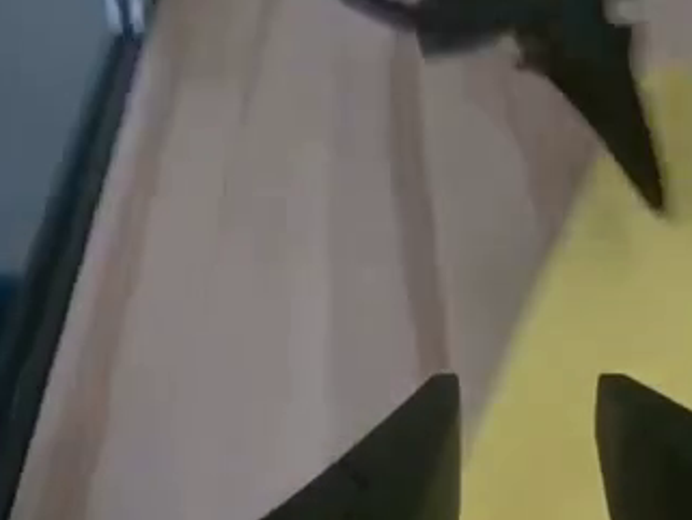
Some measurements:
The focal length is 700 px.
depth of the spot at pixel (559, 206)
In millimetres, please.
281 millimetres
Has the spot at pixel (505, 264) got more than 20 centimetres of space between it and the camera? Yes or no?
yes
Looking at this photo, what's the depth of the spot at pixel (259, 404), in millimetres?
240 millimetres
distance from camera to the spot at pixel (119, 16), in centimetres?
38.8 centimetres
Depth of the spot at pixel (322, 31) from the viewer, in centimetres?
37.2 centimetres
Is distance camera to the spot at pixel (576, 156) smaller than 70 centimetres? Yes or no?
yes
